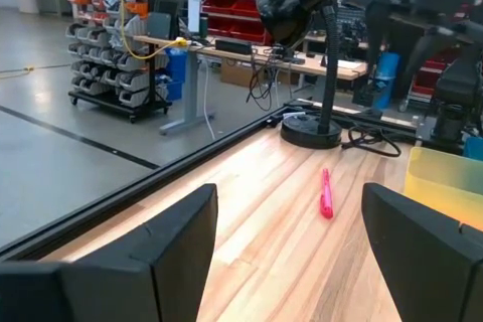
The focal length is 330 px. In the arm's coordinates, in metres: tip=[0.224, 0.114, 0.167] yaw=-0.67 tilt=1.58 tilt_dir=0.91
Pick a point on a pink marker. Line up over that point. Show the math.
Pink marker: pixel (326, 194)
Spot straight below the gripper: below the image
Gap right in the image ≈ 0.092 m
Gap up in the image ≈ 0.313 m
Image right, in the arm's axes = (cos(yaw), sin(yaw)) = (cos(-0.67), sin(-0.67)) = (0.784, -0.621)
Image up, in the arm's axes = (-sin(yaw), cos(yaw)) = (0.621, 0.784)
Move = gap right × image right + gap up × image up = 0.092 × (0.784, -0.621) + 0.313 × (0.621, 0.784) = (0.267, 0.188) m
Target = tip + move = (0.224, 0.114) + (0.267, 0.188) = (0.491, 0.302) m
Distance to move = √(0.267² + 0.188²) = 0.327 m
Lined up before the move (within 0.02 m)? 0.327 ≥ 0.02, so no
